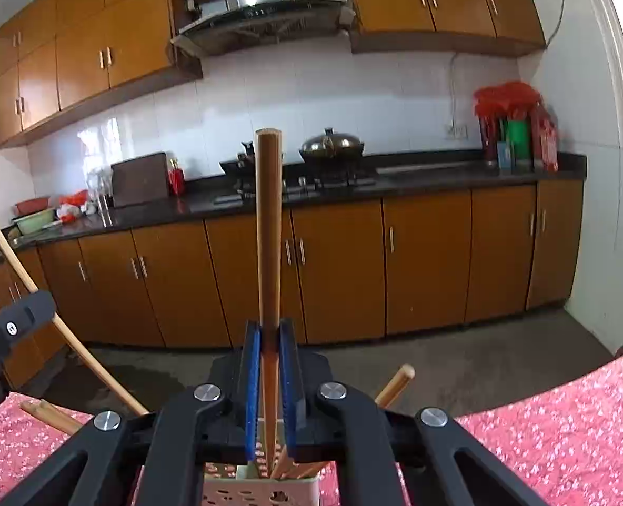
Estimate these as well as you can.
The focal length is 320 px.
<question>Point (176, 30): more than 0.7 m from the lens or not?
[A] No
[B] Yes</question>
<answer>B</answer>
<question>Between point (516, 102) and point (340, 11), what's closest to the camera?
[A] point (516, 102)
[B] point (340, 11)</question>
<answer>B</answer>
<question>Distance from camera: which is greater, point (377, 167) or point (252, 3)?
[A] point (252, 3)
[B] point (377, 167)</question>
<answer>B</answer>
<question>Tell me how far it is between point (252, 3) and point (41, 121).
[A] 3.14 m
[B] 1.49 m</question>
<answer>B</answer>
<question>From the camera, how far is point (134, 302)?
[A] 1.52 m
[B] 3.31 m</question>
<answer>A</answer>
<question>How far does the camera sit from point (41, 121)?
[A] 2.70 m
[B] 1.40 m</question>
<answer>B</answer>
